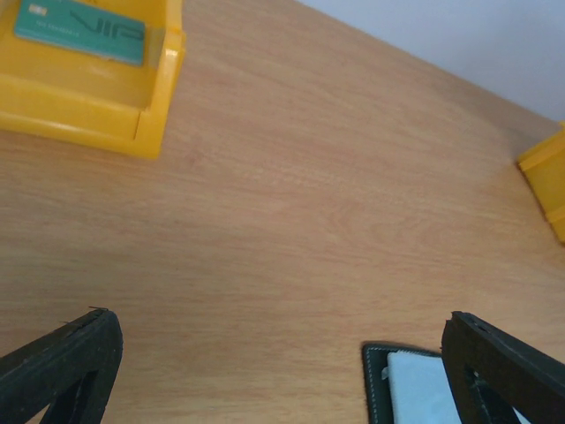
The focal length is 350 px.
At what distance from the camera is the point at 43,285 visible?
17.7 centimetres

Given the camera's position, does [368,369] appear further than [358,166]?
No

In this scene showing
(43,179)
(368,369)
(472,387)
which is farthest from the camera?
(368,369)

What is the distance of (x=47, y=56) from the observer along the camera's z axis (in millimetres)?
247

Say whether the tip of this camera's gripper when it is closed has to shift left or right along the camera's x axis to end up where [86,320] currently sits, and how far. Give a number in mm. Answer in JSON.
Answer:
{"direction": "left", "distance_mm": 48}

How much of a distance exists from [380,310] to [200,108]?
0.723 feet

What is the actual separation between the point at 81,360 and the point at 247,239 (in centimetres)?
17.1

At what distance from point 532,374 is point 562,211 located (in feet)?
1.681

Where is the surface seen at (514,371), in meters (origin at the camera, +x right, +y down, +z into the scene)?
(0.045, 0.031, 0.066)

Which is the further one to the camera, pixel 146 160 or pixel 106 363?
pixel 146 160

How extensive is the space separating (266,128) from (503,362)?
27.4 cm

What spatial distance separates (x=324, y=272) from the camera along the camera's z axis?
26.1 centimetres

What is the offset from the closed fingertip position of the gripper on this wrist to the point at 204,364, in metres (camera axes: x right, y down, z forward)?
(-0.043, 0.053, 0.097)

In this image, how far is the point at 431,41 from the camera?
1.813 feet

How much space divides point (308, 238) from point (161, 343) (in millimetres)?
130

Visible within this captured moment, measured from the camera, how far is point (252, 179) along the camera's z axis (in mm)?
277

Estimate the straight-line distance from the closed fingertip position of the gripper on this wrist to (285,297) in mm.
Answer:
143

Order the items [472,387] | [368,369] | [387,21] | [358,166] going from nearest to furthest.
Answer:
[472,387] < [368,369] < [358,166] < [387,21]

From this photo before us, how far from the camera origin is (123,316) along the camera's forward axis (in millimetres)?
186

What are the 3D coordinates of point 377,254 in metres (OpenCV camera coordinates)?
(0.083, 0.039, 0.295)

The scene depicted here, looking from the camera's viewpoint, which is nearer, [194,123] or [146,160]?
[146,160]

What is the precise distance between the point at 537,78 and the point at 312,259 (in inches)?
25.67

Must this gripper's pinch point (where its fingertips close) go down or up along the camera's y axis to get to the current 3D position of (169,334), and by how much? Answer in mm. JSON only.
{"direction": "down", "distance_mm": 36}

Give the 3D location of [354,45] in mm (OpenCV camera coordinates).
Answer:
(107, -234, 490)

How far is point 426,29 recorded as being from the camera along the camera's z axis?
536 mm

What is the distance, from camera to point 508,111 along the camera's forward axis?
0.637 meters

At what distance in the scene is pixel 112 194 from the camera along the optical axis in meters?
0.219
